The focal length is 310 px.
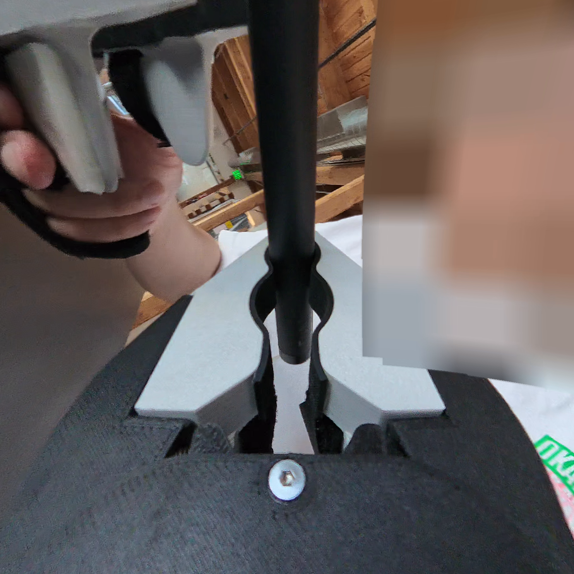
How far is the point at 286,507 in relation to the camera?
50mm

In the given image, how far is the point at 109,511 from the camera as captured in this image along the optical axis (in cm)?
5.1

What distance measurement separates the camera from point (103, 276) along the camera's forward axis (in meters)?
0.37

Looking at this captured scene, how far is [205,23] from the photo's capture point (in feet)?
0.28

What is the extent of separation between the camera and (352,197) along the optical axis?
9.294 ft

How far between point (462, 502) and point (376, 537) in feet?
0.05

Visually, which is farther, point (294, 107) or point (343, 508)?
point (294, 107)

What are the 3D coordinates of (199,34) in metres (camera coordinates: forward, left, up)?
(0.092, 0.027, 0.080)

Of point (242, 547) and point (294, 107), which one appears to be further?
point (294, 107)

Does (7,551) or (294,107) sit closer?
(7,551)

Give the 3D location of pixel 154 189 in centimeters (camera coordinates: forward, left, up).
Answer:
(15.8, 6.7, 5.1)

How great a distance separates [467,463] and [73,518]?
64 millimetres

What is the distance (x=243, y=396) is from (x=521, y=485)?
54 mm

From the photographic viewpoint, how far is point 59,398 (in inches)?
8.32

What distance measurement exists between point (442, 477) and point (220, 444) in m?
0.04

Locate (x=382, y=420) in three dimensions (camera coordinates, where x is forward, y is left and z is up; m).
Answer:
(0.065, -0.019, -0.026)

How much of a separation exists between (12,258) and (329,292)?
256 mm

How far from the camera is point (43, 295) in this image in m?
0.25

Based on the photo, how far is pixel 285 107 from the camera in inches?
2.82

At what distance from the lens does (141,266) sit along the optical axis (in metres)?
0.29

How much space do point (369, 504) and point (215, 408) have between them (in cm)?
3.4
